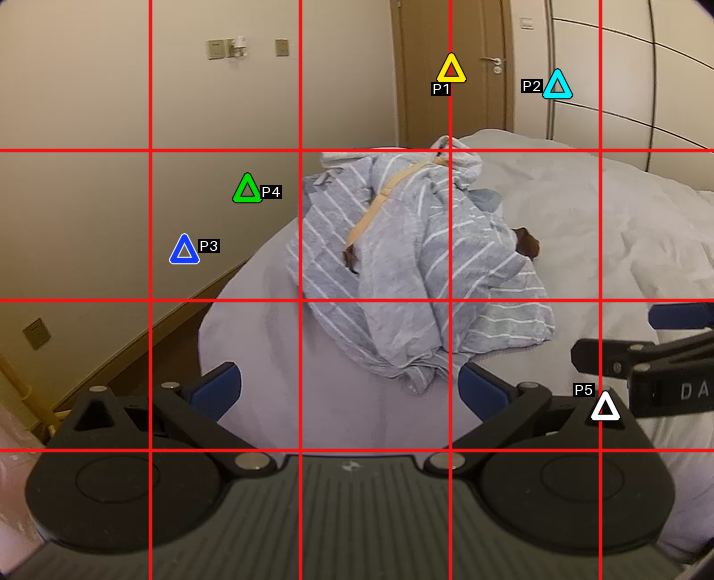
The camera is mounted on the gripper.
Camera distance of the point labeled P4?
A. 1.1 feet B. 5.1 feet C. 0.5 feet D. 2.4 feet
B
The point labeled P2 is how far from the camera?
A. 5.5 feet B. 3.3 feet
A
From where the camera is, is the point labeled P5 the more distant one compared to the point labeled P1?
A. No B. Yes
A
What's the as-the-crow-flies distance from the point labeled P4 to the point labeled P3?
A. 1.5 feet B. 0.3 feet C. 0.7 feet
A
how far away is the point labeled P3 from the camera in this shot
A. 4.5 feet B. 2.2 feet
A
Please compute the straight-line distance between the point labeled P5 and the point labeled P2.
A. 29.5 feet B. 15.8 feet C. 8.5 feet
C
